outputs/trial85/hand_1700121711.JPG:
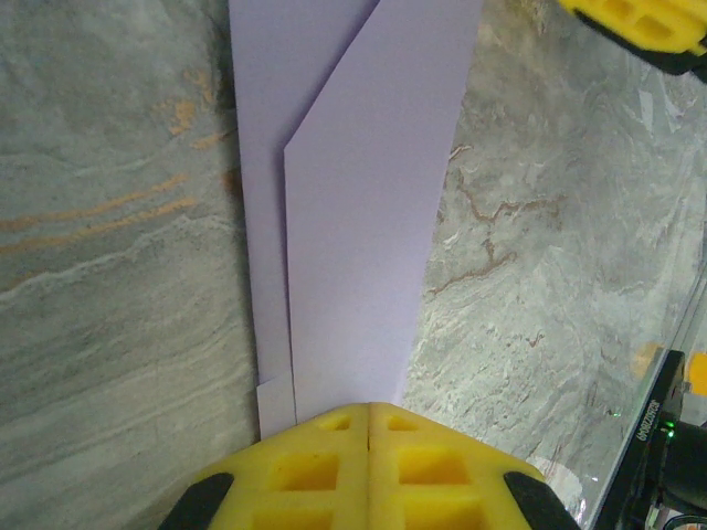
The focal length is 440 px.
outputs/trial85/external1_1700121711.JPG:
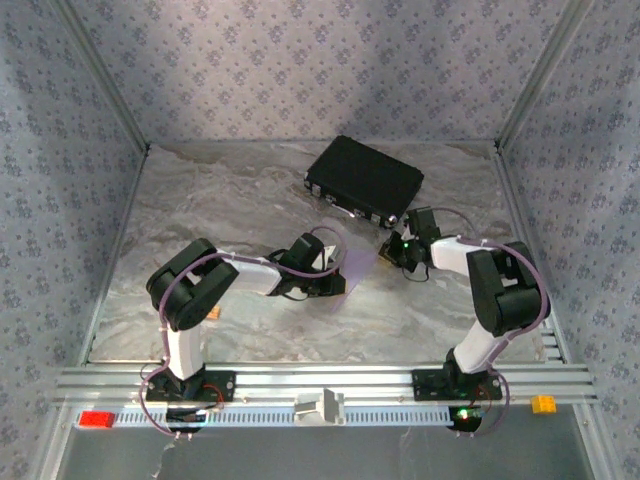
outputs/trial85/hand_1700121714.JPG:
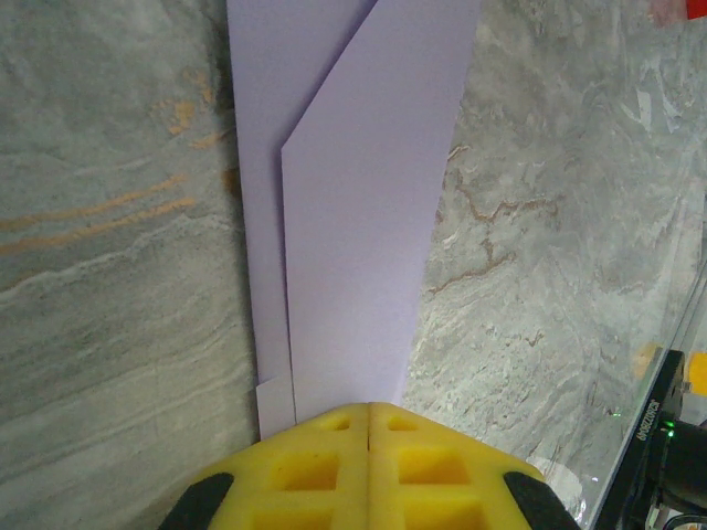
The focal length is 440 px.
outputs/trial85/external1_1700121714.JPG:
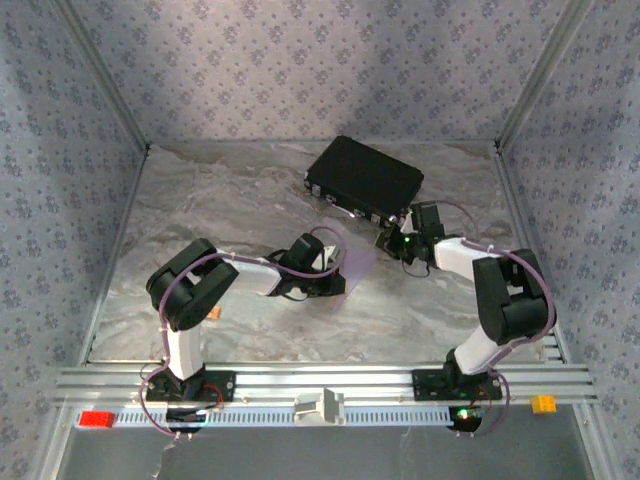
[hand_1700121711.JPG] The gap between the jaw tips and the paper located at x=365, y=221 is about 0.044 metres.
